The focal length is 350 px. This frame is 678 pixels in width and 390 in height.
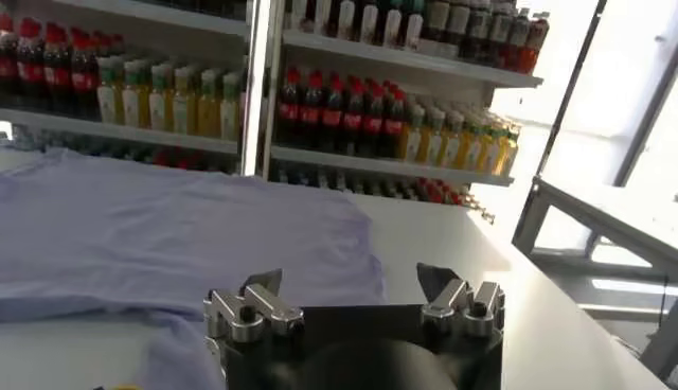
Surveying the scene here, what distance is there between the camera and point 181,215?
48.0 cm

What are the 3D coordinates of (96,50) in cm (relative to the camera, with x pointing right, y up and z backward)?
(-75.8, 45.0, -105.9)

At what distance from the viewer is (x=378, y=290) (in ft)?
1.307

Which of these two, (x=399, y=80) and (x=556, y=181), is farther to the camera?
(x=399, y=80)

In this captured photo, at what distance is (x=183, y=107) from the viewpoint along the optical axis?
1089 mm

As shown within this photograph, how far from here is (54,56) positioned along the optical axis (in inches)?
39.57

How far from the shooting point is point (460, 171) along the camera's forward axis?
4.040 feet

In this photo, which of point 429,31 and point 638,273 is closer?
point 429,31

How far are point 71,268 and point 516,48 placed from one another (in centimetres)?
131.5

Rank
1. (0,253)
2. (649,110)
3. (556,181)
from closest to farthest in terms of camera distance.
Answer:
(0,253), (556,181), (649,110)

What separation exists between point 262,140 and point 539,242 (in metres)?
2.007

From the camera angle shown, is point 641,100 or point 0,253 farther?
point 641,100

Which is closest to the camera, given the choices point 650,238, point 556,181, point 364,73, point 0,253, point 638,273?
point 0,253

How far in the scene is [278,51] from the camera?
41.00 inches

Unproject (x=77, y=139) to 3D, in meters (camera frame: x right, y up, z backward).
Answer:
(-0.981, 0.211, -1.271)

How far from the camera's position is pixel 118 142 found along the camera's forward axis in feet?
4.354

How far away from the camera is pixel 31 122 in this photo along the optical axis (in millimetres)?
1044

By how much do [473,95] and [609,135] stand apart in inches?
40.91

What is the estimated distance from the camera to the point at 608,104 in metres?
1.895

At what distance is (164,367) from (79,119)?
3.626 feet

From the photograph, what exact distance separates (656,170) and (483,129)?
1.668 meters

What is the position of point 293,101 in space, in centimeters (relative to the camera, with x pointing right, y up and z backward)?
(-15.8, 30.7, -112.0)

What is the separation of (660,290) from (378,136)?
7.342 ft
